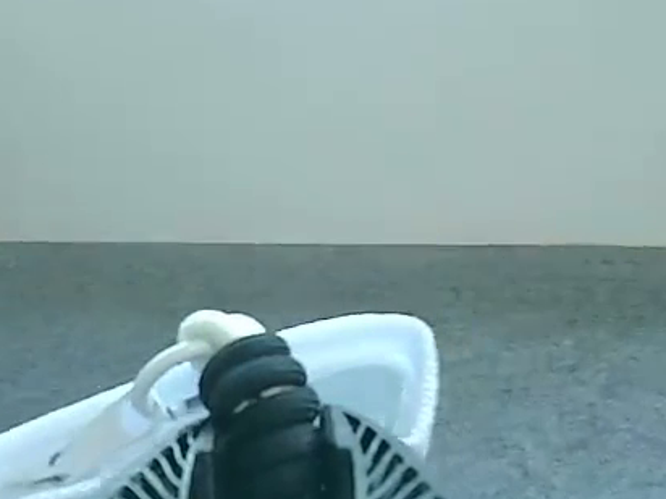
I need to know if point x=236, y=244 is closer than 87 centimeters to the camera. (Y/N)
Y

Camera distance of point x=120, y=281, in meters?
0.525 meters

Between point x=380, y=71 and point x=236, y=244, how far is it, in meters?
0.170 meters

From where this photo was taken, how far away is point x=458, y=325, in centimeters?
47.4 centimeters

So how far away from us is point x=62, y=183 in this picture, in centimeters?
54.7 centimeters

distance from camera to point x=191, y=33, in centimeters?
49.3 centimeters

